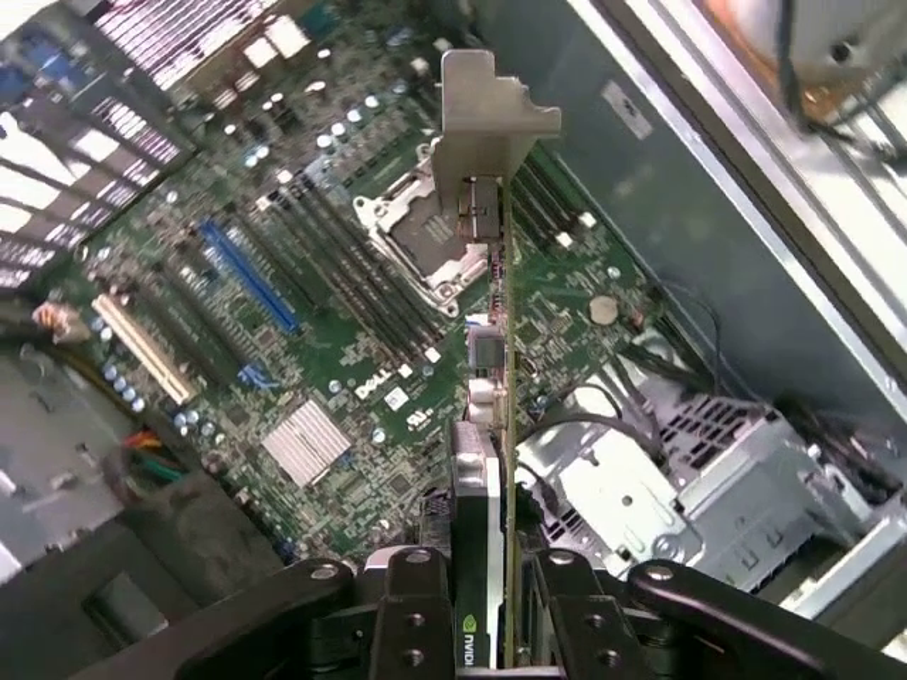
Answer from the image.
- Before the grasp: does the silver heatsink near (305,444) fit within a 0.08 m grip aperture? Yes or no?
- Yes.
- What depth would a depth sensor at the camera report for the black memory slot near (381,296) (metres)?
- 0.37 m.
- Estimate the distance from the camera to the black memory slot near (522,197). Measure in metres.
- 0.38 m.
